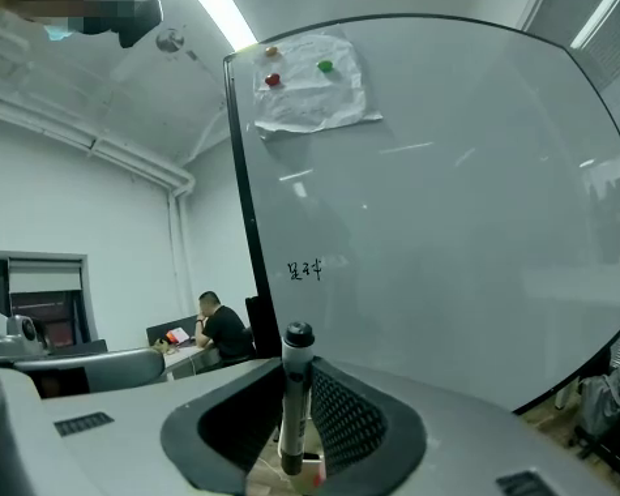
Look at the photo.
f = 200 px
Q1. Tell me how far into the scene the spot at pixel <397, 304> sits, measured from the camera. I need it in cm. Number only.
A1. 25.3

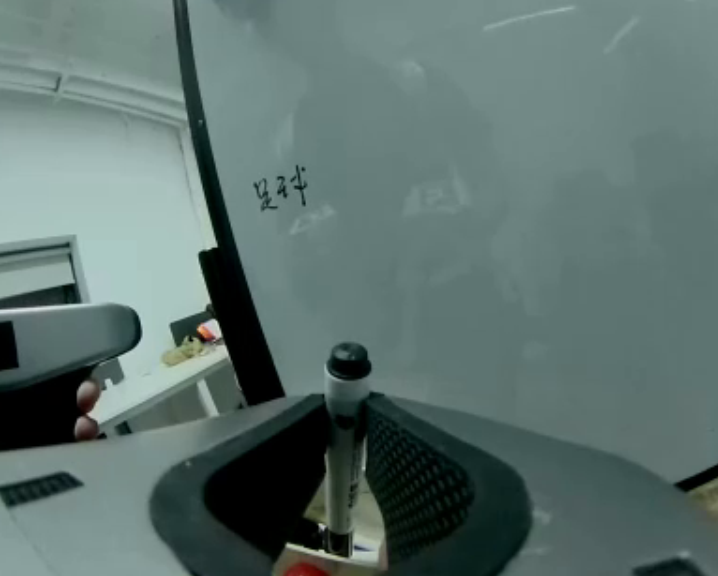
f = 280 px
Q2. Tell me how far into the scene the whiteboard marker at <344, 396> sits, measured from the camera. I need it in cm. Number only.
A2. 10.4

